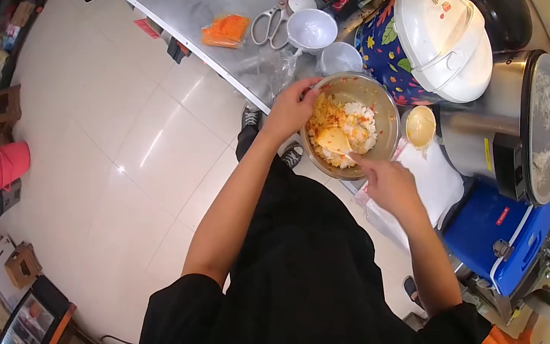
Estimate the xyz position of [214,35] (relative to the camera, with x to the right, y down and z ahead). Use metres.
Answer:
(-0.137, -0.283, 0.413)

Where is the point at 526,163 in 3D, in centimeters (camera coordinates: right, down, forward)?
(46.1, -2.8, 23.8)

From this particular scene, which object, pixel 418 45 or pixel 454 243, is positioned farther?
pixel 454 243

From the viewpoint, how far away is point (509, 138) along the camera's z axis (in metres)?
0.256

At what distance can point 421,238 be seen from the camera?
29.5 cm

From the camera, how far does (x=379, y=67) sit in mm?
396

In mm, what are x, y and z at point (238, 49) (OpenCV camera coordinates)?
(-85, -254, 435)

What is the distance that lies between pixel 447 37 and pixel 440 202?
492 millimetres

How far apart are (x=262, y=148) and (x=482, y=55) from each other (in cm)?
44.9

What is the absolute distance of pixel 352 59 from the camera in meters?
0.445

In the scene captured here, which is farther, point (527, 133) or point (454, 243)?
point (454, 243)

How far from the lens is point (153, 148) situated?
3.589 meters

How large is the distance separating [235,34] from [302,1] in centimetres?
17.5

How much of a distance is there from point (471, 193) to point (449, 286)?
465 mm

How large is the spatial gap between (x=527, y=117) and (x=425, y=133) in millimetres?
283

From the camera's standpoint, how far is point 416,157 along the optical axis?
0.518m

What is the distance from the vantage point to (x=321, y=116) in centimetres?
46.0

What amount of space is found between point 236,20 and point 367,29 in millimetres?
274

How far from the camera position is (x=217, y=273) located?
0.317 metres

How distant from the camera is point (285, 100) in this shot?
369mm
